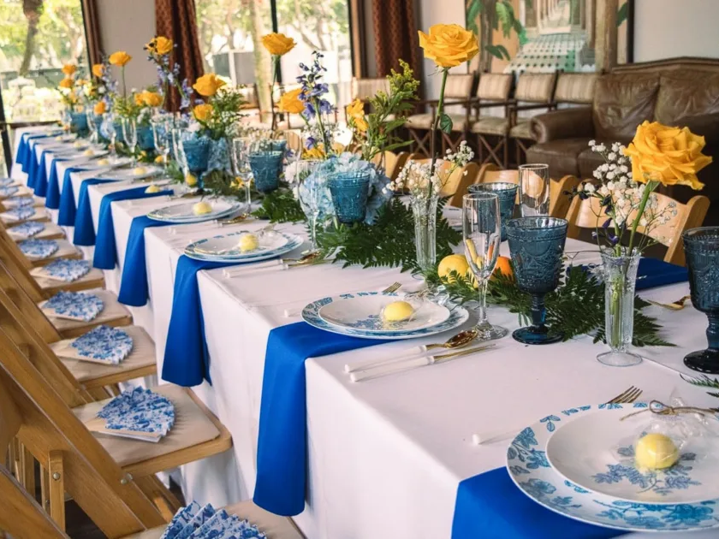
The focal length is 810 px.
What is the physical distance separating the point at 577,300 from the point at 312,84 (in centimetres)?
100

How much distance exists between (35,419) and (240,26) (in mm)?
8339

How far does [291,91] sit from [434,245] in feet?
3.13

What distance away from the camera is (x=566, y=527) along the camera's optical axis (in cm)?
77

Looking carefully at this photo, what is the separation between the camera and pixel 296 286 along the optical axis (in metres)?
1.70

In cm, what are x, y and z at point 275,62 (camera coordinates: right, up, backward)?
(-25, 62, -246)

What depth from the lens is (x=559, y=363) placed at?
1174 millimetres

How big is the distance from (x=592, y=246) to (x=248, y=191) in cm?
106

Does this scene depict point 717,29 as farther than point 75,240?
Yes

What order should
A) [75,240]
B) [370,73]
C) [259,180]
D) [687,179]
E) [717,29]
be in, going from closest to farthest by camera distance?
[687,179]
[259,180]
[75,240]
[717,29]
[370,73]

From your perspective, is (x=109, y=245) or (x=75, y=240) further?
(x=75, y=240)

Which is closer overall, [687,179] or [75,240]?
[687,179]

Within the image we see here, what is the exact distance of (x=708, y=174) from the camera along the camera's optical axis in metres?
5.36

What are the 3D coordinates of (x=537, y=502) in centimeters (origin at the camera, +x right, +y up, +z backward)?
(18, -23, -80)

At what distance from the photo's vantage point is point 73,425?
148 centimetres

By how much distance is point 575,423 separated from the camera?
931mm

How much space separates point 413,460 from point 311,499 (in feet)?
1.41

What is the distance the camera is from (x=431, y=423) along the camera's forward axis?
3.32 ft

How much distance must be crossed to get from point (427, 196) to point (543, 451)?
78 cm

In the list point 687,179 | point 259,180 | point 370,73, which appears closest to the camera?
point 687,179

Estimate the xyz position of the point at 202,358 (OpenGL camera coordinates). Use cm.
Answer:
(-36, -21, -189)

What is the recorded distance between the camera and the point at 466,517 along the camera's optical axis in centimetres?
85

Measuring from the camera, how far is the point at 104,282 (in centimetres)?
327
